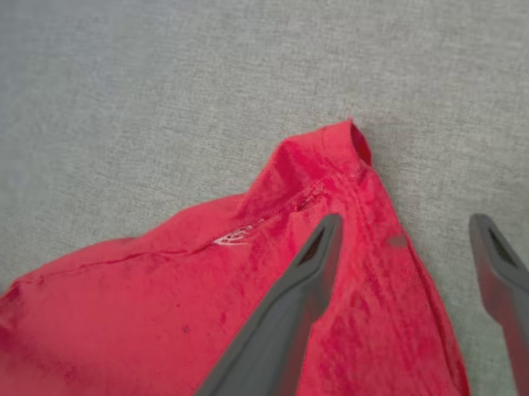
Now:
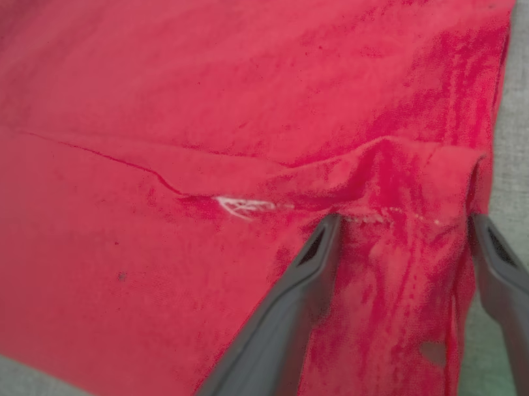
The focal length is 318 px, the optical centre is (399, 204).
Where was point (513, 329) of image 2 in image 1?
on the gripper
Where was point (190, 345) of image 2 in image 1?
out of view
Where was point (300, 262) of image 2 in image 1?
on the gripper
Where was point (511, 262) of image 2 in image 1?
on the gripper
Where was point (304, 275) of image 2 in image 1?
on the gripper
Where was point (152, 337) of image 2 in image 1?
out of view
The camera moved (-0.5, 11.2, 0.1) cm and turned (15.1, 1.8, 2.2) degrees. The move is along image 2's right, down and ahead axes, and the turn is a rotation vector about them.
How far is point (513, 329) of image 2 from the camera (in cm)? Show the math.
Same point in image 1: it moves with the camera, so can't triangulate
Estimated depth ≈ 7.1 cm
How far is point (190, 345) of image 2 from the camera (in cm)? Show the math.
Same point in image 1: out of view, so can't triangulate
Estimated depth ≈ 10.0 cm
